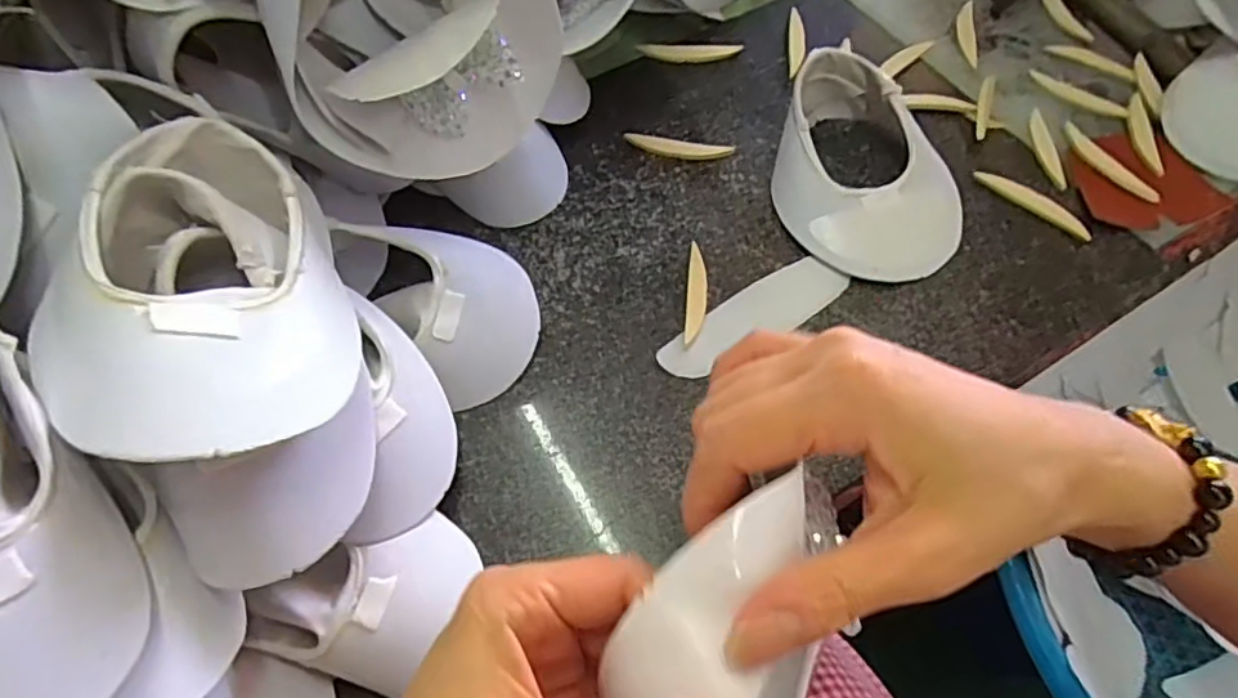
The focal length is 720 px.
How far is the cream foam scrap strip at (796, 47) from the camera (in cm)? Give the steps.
Endpoints: (794, 7), (794, 77)
Real size ≈ 5.3 cm
Apparent size = 77 - 7 = 70 px
Distance from the camera = focal length * real size / apparent size = 720 * 5.3 / 70 = 54.5 cm
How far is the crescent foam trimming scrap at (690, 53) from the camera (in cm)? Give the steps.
Endpoints: (637, 50), (743, 50)
Real size ≈ 7.9 cm
Apparent size = 743 - 637 = 106 px
Distance from the camera = focal length * real size / apparent size = 720 * 7.9 / 106 = 53.7 cm
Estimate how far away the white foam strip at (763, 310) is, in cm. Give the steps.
Endpoints: (660, 366), (838, 272)
Real size ≈ 11.9 cm
Apparent size = sqrt((838 - 660)^2 + (366 - 272)^2) = 201 px
Distance from the camera = focal length * real size / apparent size = 720 * 11.9 / 201 = 42.6 cm
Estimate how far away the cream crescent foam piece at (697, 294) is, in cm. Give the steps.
Endpoints: (695, 242), (689, 346)
Real size ≈ 6.2 cm
Apparent size = sqrt((695 - 689)^2 + (346 - 242)^2) = 104 px
Distance from the camera = focal length * real size / apparent size = 720 * 6.2 / 104 = 42.9 cm
